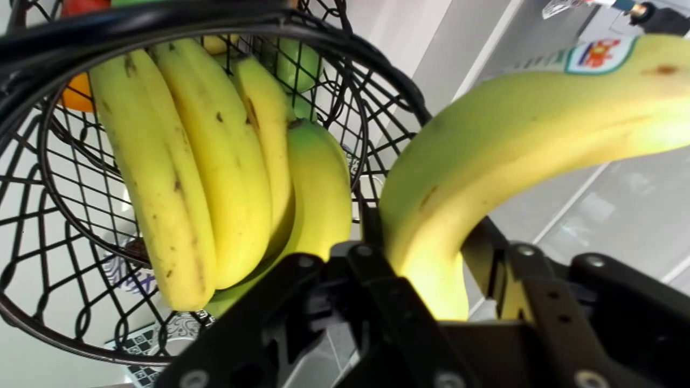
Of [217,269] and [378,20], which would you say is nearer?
[217,269]

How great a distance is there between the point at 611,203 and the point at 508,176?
0.30 metres

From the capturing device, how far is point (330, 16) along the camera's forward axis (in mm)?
453

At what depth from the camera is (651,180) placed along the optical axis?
33.7 cm

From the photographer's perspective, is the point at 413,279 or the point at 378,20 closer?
the point at 413,279

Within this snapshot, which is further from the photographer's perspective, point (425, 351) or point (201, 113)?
point (201, 113)

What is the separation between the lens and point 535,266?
0.12 meters

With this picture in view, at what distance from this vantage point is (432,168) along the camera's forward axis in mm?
138

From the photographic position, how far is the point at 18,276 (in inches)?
23.08

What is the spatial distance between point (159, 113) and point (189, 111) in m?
0.02

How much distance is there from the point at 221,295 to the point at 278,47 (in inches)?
11.13

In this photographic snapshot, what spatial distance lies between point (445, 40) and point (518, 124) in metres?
0.47

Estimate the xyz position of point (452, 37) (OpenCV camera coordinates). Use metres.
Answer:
(0.142, -0.214, 0.537)

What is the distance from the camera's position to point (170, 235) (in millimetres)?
199

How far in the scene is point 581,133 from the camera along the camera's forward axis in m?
0.12

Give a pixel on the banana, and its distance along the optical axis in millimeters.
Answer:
(501, 129), 126 millimeters

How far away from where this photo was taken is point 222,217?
0.727 ft

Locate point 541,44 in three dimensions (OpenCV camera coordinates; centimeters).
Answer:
(21.1, -16.5, 43.2)
